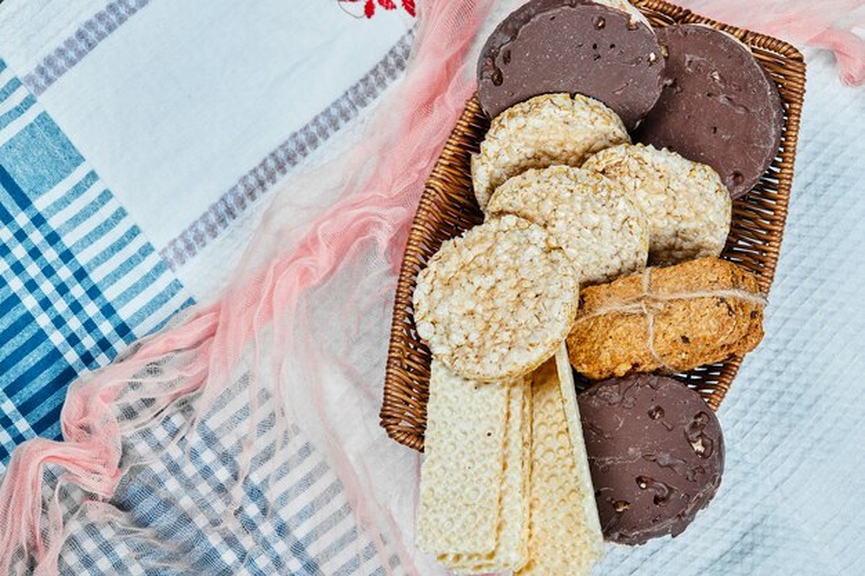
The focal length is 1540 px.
1. How about the oat cookie at 670,321, does it exceed 0.04 metres across?
1. No
2. Yes
2
2. I'm about to grab the round chocolate cookie at 716,105. How wide is it?
1. 0.044 metres
2. 0.021 metres
3. 0.096 metres
3
3. Looking at this photo, what's the depth of the waffle-textured wafer at 576,437?
1. 0.405 metres
2. 1.527 metres
3. 0.786 metres
4. 2.967 metres
3
